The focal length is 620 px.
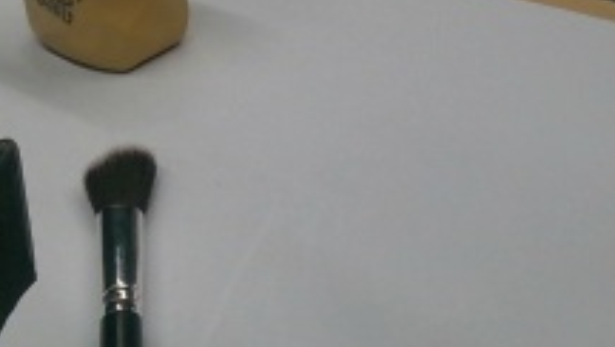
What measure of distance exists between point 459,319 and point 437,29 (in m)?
0.213

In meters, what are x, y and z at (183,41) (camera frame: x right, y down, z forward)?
(-0.067, -0.072, 0.330)

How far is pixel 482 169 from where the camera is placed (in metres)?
0.260

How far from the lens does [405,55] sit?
336mm

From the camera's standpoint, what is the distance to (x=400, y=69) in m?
0.322

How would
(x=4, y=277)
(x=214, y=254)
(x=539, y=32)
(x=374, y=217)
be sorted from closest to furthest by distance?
(x=4, y=277)
(x=214, y=254)
(x=374, y=217)
(x=539, y=32)

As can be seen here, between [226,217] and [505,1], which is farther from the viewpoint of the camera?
[505,1]

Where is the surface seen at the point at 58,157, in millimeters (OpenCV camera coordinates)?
(-102, -6, 247)

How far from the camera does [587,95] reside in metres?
0.315

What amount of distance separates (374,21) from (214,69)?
0.110 meters

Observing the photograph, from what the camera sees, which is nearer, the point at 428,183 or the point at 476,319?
the point at 476,319

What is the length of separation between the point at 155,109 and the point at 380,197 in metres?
0.111

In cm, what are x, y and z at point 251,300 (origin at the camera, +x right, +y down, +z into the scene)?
(-1.8, 4.0, 19.8)

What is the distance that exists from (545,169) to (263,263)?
0.130 meters

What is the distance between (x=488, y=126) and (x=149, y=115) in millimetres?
154

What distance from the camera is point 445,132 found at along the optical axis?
28.0 centimetres

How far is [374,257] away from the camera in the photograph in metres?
0.217

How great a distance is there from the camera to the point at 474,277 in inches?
8.37

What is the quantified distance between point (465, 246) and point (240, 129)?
0.108 metres

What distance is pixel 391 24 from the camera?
365 millimetres

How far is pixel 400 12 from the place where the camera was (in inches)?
14.85

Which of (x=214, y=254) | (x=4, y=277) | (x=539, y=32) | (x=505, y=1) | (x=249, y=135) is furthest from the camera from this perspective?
(x=505, y=1)

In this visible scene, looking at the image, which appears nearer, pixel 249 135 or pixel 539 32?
pixel 249 135
